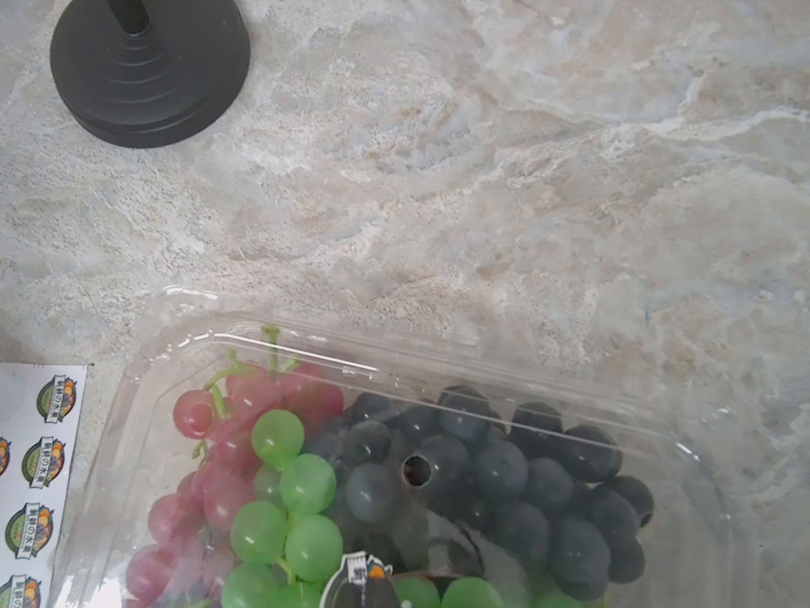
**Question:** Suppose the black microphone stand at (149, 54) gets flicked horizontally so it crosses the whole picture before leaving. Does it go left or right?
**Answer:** right

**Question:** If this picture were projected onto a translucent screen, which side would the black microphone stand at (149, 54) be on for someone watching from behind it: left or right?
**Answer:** right

